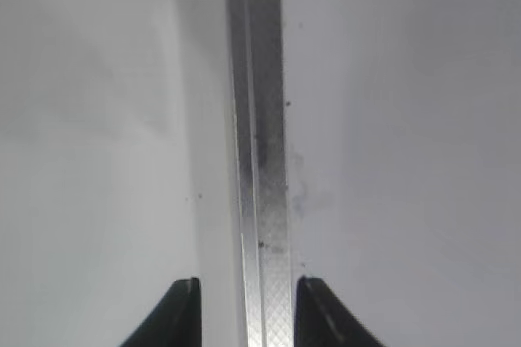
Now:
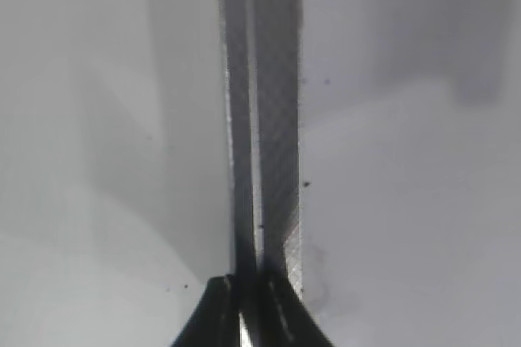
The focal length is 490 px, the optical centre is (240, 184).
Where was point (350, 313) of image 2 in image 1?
[325, 233]
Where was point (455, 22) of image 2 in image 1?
[395, 11]
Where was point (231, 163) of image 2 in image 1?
[235, 113]
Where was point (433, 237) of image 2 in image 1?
[386, 172]
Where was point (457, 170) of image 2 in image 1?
[402, 120]
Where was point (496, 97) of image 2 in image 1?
[427, 65]
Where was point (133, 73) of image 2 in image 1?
[166, 46]
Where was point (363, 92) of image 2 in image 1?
[331, 61]
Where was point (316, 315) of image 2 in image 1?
[299, 234]
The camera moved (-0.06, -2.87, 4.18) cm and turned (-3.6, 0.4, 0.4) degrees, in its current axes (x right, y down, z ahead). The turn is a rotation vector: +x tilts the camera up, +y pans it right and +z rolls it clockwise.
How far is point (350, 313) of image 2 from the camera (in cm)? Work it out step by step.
In image 1: (325, 233)
Lens distortion: small
Corrected for the turn = (325, 233) rotated by (3.6, -0.4, -0.4) degrees = (321, 201)
Shift in y = 201 - 313 = -112 px
Pixels from centre = 201 - 184 = 17 px
Depth = (focal length · move down - pixels from centre · move ahead) / shift = (490 · (-2.87) - 17 · 4.18) / (-112) = (-1406.3 - 71.06) / (-112) = -1477.36 / (-112) = 13.2 cm
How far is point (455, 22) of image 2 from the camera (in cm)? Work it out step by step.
In image 1: (395, 11)
Lens distortion: small
Corrected for the turn = (395, 11) rotated by (3.6, -0.4, -0.4) degrees = (394, -25)
Shift in x = 394 - 455 = -61 px
Pixels from centre = 394 - 240 = 154 px
Depth = (focal length · move right - pixels from centre · move ahead) / shift = (490 · (-0.06) - 154 · 4.18) / (-61) = (-29.4 - 643.72) / (-61) = -673.12 / (-61) = 11.0 cm
